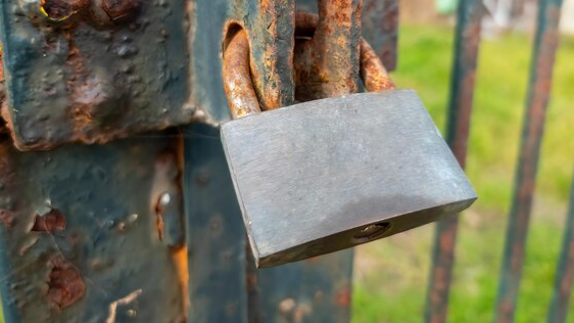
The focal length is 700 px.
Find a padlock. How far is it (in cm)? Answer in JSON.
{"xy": [335, 165], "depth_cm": 14.2}
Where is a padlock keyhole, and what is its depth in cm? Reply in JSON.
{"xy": [371, 232], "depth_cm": 14.2}
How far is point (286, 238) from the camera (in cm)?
13.1
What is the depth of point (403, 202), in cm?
14.1
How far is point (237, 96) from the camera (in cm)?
14.6
